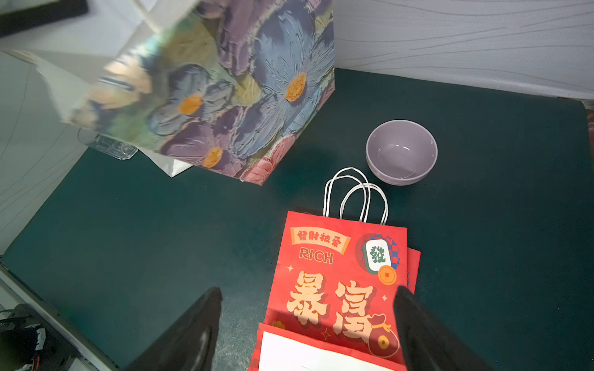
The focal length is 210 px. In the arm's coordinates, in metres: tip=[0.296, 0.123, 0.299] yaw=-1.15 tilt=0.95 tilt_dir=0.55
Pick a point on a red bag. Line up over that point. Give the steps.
Red bag: at (337, 282)
Spot straight below the gripper: (334, 298)
Error right in the image ≈ 0.007 m
Error up in the image ≈ 0.023 m
Image right, in the arm's axes = (cos(yaw), sin(yaw)) = (cos(-1.15), sin(-1.15)) = (0.408, -0.913)
Image up, in the arm's axes = (-sin(yaw), cos(yaw)) = (0.913, 0.408)
Move = error right × image right + error up × image up = 0.007 × (0.408, -0.913) + 0.023 × (0.913, 0.408) = (0.024, 0.003) m
Goal = tip + move = (0.296, 0.123) + (0.024, 0.003) = (0.320, 0.126) m
Length of the move = √(0.024² + 0.003²) = 0.024 m
Lined up before the move (within 0.02 m)? 0.024 ≥ 0.02, so no
